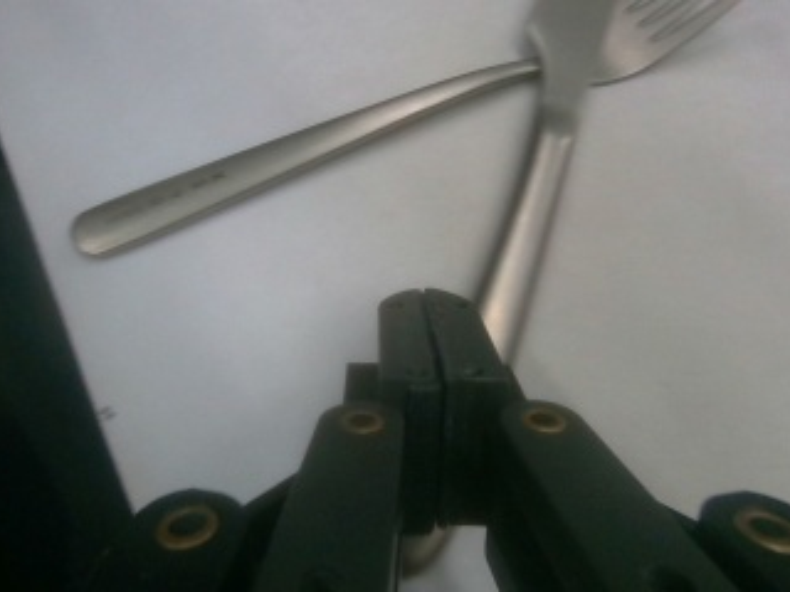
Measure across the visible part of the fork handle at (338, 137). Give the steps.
Physical size ≈ 12.5 cm
Edge pixels: (75, 241), (535, 61)
Apparent size = sqrt((535 - 75)^2 + (241 - 61)^2) = 494 px
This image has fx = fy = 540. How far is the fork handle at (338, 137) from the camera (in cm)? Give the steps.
Distance = focal length * physical size / apparent size = 540 * 12.5 / 494 = 13.7 cm
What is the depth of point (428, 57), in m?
0.148
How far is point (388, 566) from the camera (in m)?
0.048
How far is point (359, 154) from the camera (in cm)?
13.6
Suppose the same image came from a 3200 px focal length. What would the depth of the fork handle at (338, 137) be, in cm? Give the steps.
Distance = focal length * physical size / apparent size = 3200 * 12.5 / 494 = 81.0 cm
